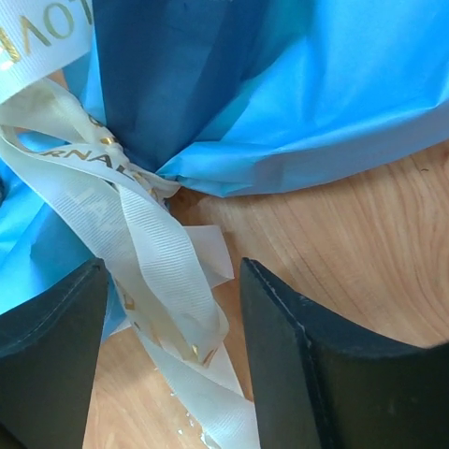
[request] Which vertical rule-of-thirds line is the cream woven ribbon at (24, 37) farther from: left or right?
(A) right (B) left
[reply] A
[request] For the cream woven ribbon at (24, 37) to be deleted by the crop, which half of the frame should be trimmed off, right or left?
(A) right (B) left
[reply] B
